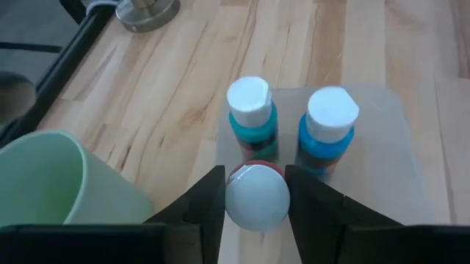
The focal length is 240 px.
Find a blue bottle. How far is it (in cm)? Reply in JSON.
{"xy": [328, 118], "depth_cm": 12.8}
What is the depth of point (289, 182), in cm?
9.4
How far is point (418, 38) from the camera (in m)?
0.262
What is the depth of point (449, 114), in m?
0.218
